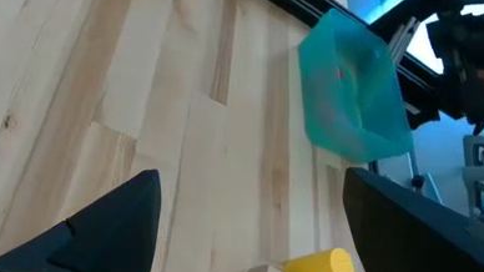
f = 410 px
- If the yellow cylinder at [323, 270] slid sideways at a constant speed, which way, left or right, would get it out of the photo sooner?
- right
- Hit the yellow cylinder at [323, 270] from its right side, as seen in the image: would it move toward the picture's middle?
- yes
